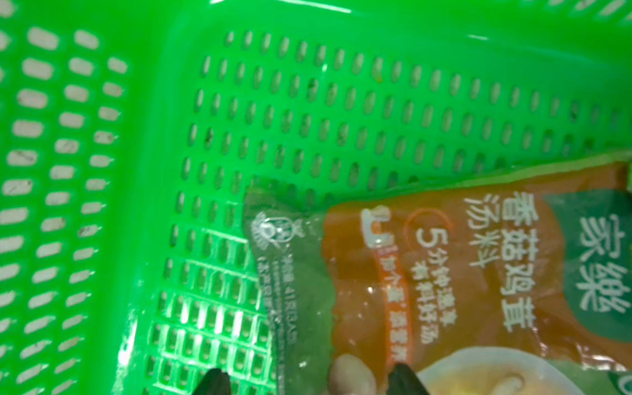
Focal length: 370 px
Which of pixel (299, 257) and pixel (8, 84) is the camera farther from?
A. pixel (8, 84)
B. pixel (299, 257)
B
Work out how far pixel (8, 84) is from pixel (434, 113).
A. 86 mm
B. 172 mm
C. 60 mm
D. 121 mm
D
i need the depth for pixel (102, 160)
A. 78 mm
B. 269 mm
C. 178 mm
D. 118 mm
D
